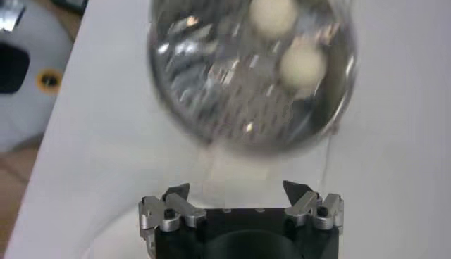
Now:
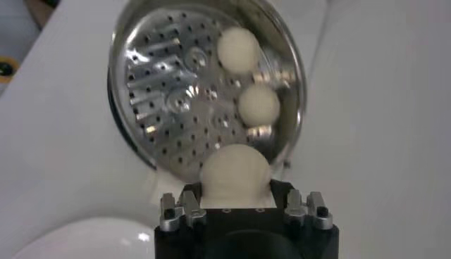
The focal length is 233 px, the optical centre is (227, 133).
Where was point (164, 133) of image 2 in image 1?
[210, 109]
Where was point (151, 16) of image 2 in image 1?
out of view
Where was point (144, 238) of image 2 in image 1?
hidden
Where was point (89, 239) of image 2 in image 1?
hidden
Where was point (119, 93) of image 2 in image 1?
[161, 74]
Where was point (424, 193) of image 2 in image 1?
out of view
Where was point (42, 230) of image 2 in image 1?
[111, 216]
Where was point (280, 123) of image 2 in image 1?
[326, 84]
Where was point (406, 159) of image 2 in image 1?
out of view
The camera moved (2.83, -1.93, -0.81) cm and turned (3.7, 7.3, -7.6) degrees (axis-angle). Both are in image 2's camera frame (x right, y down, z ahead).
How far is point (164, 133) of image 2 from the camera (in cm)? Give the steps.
Same point in image 1: (210, 109)
Lens distortion: small
Without the rotation = (210, 109) rotated by (-3.7, -7.3, 7.6) degrees = (182, 120)
Disparity in x = 182 - 164 = 18 px
Pixels from centre = 182 - 227 = -45 px
Depth = (focal length * move right - pixels from centre * move ahead) / disparity = (233 * 2.83 - (-45) * (-0.81)) / 18 = (659.39 - 36.45) / 18 = 622.94 / 18 = 34.6 cm
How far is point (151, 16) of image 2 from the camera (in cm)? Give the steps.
Same point in image 1: out of view, so can't triangulate
Depth by eye ~ 34.3 cm
